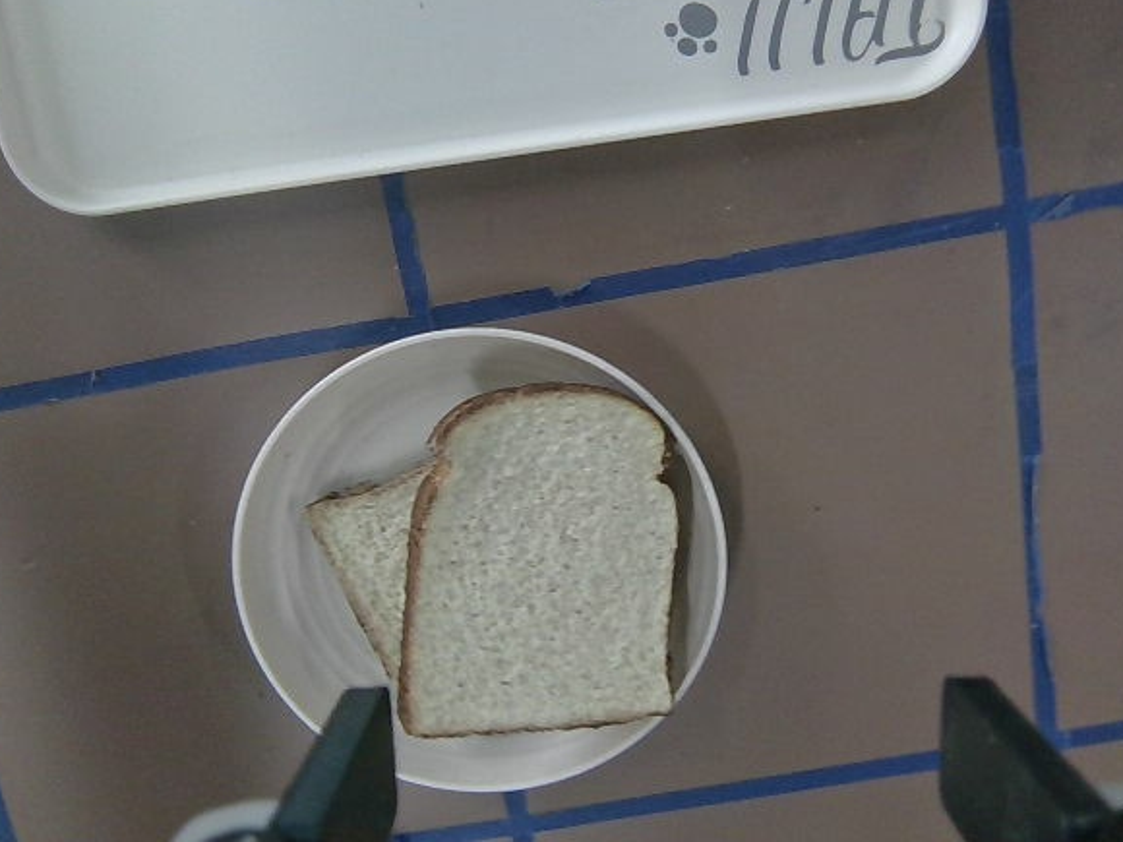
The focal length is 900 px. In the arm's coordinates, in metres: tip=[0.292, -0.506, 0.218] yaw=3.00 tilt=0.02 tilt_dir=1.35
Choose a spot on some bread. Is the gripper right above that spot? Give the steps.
Bread: at (545, 511)
Where the gripper would land: (627, 466)
Gap right in the image ≈ -0.031 m
Gap up in the image ≈ -0.015 m
Image right, in the arm's axes = (cos(yaw), sin(yaw)) = (cos(3.00), sin(3.00)) = (-0.990, 0.141)
Image up, in the arm's axes = (-sin(yaw), cos(yaw)) = (-0.141, -0.990)
Move = gap right * image right + gap up * image up = -0.031 * (-0.990, 0.141) + (-0.015) * (-0.141, -0.990) = (0.033, 0.010) m
Goal = tip + move = (0.292, -0.506) + (0.033, 0.010) = (0.325, -0.496) m
Distance to move = sqrt(0.033^2 + 0.010^2) = 0.034 m
Lined up (within 0.02 m)? 0.034 >= 0.02, so no
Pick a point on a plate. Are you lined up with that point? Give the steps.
Plate: at (361, 426)
Where the gripper would land: (627, 466)
Gap right in the image ≈ -0.107 m
Gap up in the image ≈ 0.013 m
Image right, in the arm's axes = (cos(yaw), sin(yaw)) = (cos(3.00), sin(3.00)) = (-0.990, 0.141)
Image up, in the arm's axes = (-sin(yaw), cos(yaw)) = (-0.141, -0.990)
Move = gap right * image right + gap up * image up = -0.107 * (-0.990, 0.141) + 0.013 * (-0.141, -0.990) = (0.104, -0.028) m
Goal = tip + move = (0.292, -0.506) + (0.104, -0.028) = (0.396, -0.534) m
Distance to move = sqrt(0.104^2 + (-0.028)^2) = 0.108 m
Lined up (within 0.02 m)? 0.108 >= 0.02, so no
